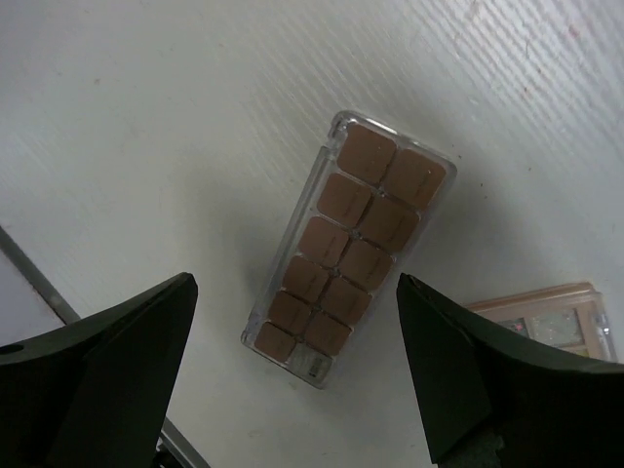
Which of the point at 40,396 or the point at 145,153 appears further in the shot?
the point at 145,153

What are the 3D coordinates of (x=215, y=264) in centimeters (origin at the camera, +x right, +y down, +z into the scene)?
(-5.1, 1.3, 20.3)

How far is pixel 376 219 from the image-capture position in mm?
157

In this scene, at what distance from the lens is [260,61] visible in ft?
0.524

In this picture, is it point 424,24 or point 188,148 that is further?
point 188,148

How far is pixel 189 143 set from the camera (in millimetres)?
183

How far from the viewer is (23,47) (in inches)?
7.66

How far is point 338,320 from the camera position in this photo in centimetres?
17.9

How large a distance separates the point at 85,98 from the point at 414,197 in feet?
0.563

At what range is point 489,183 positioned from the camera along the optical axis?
0.148 meters

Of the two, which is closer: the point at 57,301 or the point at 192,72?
the point at 192,72

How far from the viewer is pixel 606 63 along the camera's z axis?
0.409 feet

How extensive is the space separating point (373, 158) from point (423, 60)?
4.0cm

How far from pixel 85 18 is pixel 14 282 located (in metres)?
0.177

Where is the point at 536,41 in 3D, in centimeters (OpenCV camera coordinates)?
(7.6, -6.7, 12.8)

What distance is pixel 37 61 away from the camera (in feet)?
0.640

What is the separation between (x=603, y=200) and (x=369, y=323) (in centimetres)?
10.7

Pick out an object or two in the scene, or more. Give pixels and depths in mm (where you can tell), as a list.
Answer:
- clear rectangular plastic palette (351, 249)
- pinkish-beige framed palette (546, 317): 157 mm
- white table (146, 117): 186 mm
